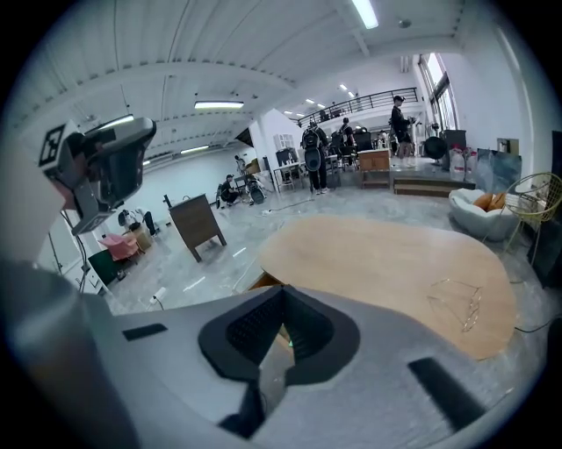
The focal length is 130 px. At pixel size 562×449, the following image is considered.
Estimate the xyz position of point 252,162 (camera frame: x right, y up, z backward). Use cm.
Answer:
(-113.4, 219.8, -486.4)

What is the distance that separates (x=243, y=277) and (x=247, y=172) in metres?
4.855

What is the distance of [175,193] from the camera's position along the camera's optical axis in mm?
4714

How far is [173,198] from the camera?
15.426ft

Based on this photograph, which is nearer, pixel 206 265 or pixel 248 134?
pixel 206 265

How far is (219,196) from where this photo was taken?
419.9 centimetres

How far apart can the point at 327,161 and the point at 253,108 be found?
2983 mm

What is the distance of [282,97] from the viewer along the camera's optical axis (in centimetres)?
285.5

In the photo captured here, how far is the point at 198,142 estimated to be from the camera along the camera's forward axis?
4340 millimetres

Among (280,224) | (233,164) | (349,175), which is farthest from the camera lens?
(233,164)

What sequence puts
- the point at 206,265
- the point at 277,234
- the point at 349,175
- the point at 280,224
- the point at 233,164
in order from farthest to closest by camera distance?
the point at 233,164 → the point at 349,175 → the point at 280,224 → the point at 206,265 → the point at 277,234

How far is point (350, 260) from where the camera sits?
1.317 feet

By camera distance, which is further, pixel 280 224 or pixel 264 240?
pixel 280 224

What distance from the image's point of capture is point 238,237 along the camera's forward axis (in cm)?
188.4

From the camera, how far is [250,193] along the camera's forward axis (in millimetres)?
3519

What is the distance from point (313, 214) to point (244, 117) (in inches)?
163.46

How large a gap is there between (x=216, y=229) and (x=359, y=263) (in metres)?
1.670

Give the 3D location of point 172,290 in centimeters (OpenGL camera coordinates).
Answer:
(-113.5, -75.3, -103.9)

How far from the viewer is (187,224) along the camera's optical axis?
135.4 centimetres

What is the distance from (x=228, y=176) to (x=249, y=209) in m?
1.687

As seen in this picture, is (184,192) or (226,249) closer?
(226,249)

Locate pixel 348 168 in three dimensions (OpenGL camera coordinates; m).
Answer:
(1.996, 1.496, -3.561)

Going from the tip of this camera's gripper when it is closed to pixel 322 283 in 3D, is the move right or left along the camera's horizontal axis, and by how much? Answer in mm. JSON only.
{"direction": "right", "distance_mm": 128}

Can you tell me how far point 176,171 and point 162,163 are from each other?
0.657 metres

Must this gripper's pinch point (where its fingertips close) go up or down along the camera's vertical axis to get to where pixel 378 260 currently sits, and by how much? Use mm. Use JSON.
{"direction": "down", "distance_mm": 81}

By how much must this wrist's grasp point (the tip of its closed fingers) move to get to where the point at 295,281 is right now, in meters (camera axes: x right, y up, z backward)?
(0.051, -0.145, -0.287)

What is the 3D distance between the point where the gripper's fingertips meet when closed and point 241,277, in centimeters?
114.0
